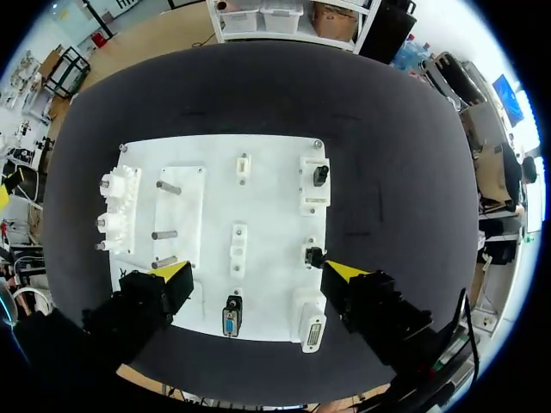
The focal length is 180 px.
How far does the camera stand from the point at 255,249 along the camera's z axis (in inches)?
7.59

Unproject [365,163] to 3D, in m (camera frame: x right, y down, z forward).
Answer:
(0.133, -0.051, 0.213)

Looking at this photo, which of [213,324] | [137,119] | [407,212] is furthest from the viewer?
[137,119]

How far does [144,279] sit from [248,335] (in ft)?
0.587

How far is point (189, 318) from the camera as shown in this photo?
18.1 centimetres

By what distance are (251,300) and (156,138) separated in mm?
245

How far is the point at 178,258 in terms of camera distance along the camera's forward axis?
18.5 centimetres

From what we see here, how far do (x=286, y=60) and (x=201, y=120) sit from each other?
17.4 cm

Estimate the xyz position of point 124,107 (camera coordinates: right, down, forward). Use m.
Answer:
(-0.264, -0.177, 0.230)

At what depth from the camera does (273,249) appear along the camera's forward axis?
193mm

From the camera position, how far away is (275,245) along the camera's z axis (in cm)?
19.3

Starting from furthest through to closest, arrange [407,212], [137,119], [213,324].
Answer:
[137,119], [407,212], [213,324]

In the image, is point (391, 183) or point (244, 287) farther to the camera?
point (391, 183)

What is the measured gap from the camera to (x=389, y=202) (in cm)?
20.6

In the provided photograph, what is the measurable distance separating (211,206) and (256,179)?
5.9 centimetres

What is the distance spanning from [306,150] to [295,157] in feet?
0.052

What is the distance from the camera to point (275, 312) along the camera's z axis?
0.184 m

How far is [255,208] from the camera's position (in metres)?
0.198

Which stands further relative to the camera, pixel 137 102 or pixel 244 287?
pixel 137 102

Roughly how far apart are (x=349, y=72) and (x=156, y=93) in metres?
0.334

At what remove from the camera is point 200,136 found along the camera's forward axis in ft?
0.690

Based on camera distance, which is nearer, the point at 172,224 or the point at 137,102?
the point at 172,224

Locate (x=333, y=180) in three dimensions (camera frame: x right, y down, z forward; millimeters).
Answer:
(83, -25, 210)
